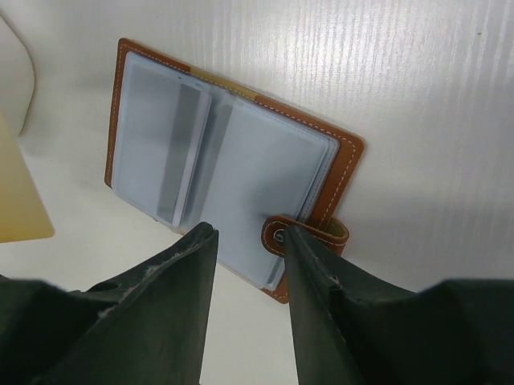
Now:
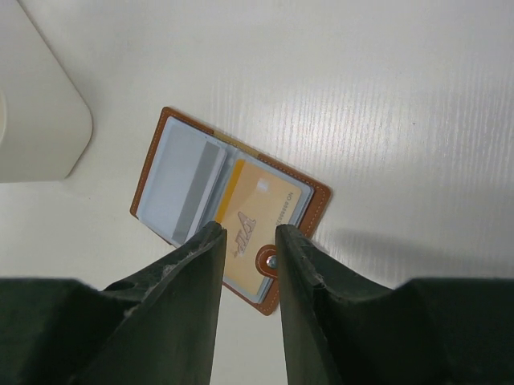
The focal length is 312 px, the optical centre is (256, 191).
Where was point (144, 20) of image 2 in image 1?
out of view
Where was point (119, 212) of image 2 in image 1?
[91, 179]
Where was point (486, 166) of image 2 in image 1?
out of view
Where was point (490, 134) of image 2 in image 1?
out of view
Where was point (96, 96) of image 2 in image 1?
[32, 31]
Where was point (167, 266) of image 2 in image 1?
on the gripper
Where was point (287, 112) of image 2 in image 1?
[279, 31]
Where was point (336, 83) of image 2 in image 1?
out of view
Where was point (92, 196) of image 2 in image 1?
[56, 160]
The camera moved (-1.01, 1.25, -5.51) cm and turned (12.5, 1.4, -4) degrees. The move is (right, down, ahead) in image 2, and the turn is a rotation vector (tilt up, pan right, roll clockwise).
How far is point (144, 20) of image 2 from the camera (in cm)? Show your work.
Match in image 1: out of view, so can't triangulate
Depth ≈ 26.7 cm
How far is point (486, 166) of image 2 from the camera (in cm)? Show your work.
Match in image 1: out of view, so can't triangulate
Depth ≈ 16.8 cm
